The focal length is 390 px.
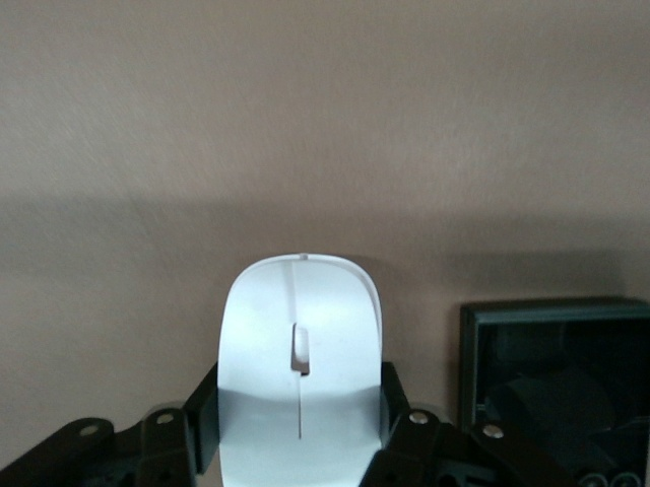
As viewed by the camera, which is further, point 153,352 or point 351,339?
point 153,352

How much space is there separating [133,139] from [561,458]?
0.209m

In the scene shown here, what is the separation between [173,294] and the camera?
154 millimetres

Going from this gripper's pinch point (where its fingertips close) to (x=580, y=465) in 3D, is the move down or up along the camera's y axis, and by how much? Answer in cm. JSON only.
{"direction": "down", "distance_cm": 2.6}

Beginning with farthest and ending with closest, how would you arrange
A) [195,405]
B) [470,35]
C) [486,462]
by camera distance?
[470,35] > [195,405] > [486,462]

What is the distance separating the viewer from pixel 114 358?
157 millimetres

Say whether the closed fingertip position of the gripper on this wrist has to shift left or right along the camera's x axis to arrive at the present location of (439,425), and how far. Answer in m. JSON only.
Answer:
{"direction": "right", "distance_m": 0.042}

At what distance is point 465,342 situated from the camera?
6.10 inches

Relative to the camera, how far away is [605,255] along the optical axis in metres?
0.158

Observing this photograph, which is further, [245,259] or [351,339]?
[245,259]

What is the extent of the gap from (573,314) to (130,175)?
6.99 inches

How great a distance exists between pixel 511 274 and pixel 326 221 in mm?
77

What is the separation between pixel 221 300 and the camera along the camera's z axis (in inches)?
6.11

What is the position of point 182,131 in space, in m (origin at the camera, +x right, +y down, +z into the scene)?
(-0.055, -0.044, 0.147)

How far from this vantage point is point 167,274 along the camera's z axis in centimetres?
15.3

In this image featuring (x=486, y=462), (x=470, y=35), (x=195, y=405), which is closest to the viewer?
(x=486, y=462)

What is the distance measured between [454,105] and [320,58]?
2.10 inches

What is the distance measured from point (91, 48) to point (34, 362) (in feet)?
0.407

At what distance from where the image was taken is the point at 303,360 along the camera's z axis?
0.425 ft

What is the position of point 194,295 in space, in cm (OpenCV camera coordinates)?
(-5.3, 1.9, 15.5)

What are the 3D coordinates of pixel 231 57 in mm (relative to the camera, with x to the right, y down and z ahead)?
(-36, -70, 144)

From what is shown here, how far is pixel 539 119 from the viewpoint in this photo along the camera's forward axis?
15.0cm

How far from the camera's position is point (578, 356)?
152 millimetres

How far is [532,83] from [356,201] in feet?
0.264

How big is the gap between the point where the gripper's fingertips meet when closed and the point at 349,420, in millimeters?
39

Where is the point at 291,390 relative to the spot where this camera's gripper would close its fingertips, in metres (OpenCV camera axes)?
(-0.002, -0.015, -0.035)
